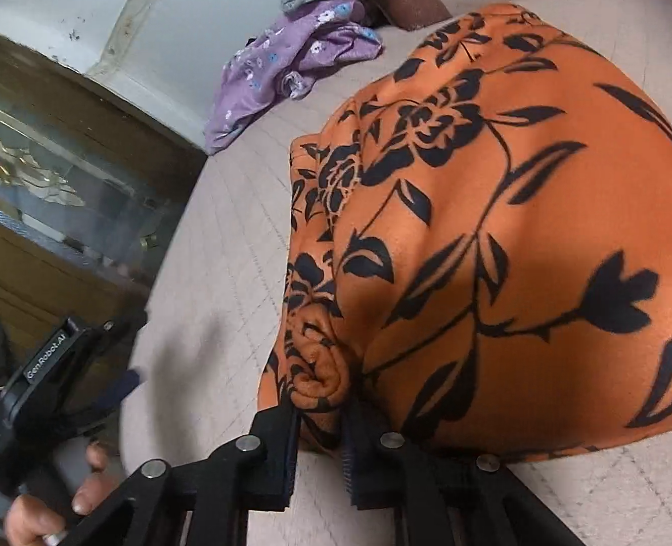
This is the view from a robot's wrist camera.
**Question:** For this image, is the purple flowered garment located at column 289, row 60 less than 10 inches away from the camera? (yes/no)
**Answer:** No

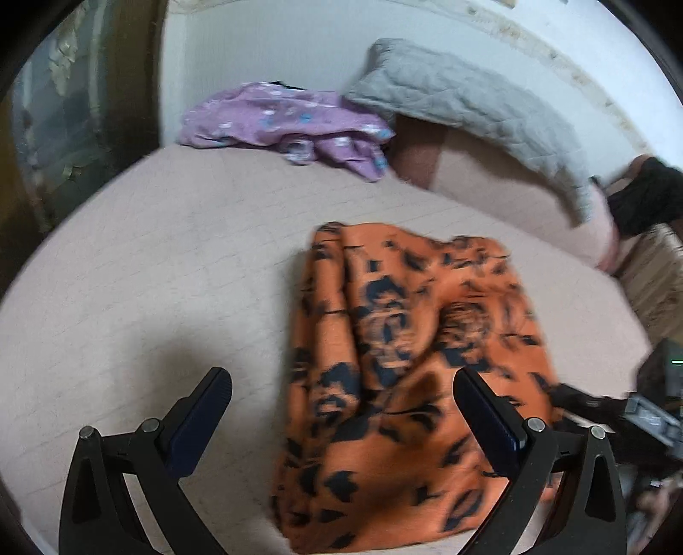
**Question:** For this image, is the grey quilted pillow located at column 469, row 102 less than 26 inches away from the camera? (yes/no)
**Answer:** Yes

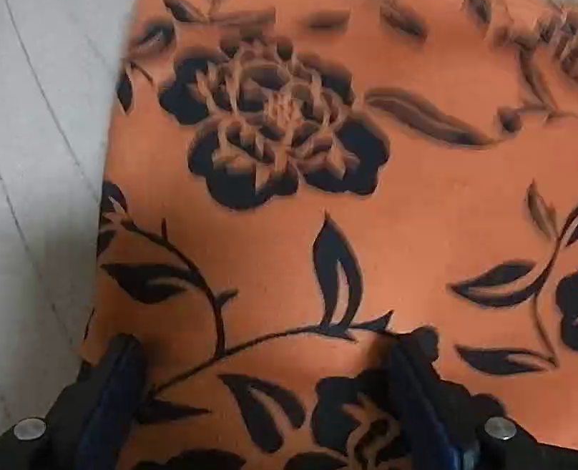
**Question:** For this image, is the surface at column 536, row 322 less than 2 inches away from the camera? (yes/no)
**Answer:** No

